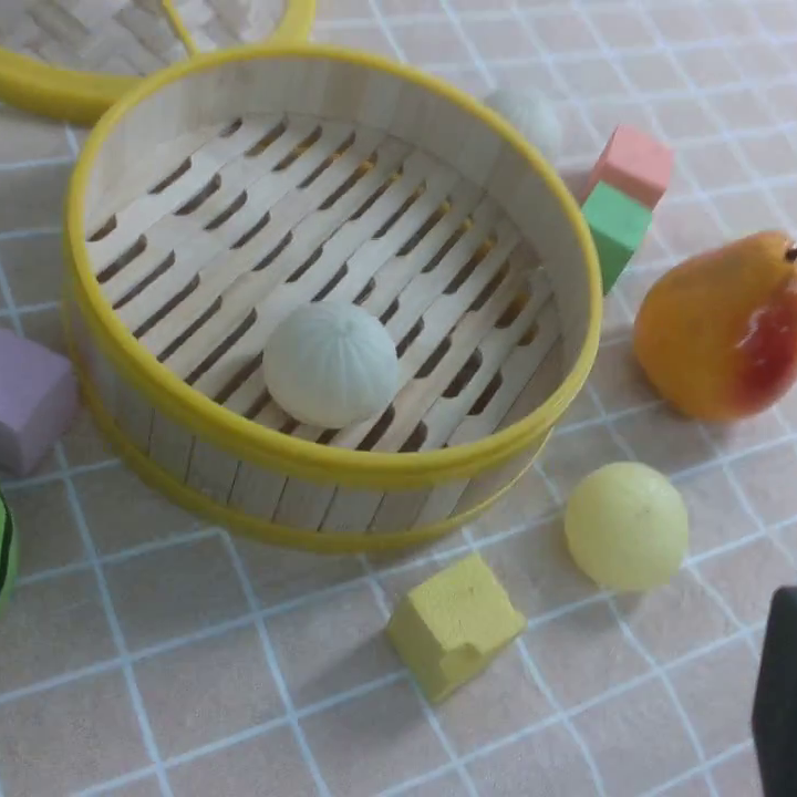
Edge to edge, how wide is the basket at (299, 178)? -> Looks like 22.4 cm.
